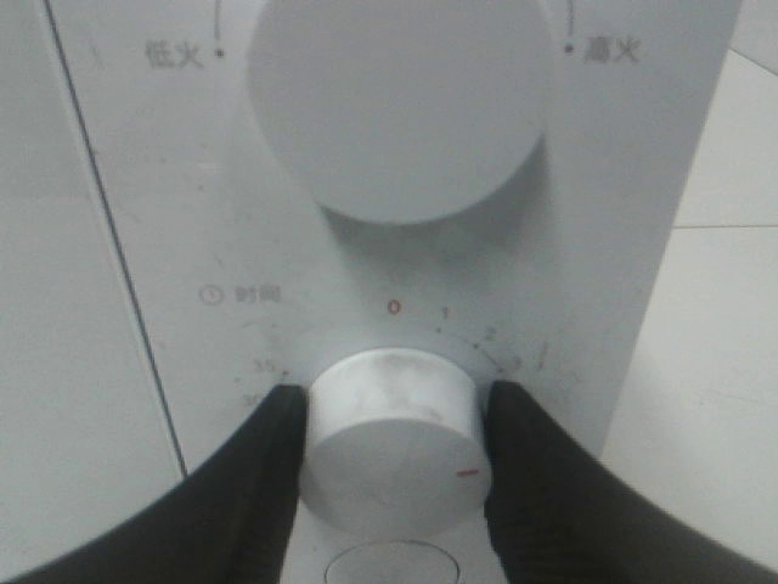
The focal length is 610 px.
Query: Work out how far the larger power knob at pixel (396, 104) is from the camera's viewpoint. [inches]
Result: 2.8
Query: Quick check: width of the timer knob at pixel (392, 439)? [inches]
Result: 1.2
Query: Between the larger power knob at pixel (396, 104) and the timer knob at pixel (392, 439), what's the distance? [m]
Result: 0.060
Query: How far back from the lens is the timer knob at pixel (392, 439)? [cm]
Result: 10.6
